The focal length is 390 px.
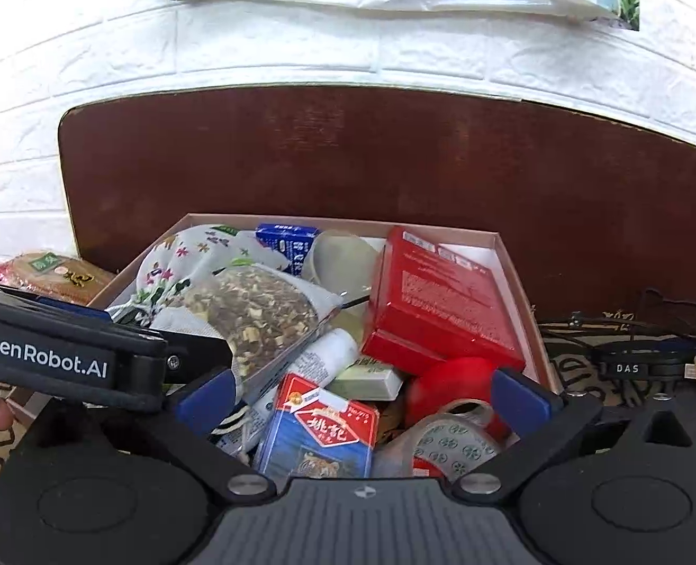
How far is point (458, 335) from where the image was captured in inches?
9.00

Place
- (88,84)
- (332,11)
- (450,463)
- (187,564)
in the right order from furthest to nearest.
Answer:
(88,84) → (332,11) → (450,463) → (187,564)

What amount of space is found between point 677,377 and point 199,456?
34.7 centimetres

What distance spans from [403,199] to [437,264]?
0.263ft

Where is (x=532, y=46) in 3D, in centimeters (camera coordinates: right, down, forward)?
(17.0, -22.0, 29.2)

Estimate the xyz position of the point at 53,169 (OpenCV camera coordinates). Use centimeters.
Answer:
(-38.5, -14.3, 39.3)

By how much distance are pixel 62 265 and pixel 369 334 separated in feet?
1.18

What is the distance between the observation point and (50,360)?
0.224ft

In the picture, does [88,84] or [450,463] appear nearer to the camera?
[450,463]

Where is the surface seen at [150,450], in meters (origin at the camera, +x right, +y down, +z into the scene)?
(-0.042, 0.036, 0.071)

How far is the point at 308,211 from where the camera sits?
370mm

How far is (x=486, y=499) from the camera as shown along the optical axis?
0.05 meters

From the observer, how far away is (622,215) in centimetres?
32.7

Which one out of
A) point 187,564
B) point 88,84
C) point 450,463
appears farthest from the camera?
point 88,84

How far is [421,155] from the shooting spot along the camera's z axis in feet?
1.09

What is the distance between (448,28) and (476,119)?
3.61 inches

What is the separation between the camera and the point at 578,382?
0.33m

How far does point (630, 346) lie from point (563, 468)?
41.5 cm

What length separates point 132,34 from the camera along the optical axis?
0.31m

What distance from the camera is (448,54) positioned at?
30.8 centimetres

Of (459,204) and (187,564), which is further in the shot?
(459,204)

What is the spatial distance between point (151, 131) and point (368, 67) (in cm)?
22.5

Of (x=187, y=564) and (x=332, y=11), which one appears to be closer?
(x=187, y=564)
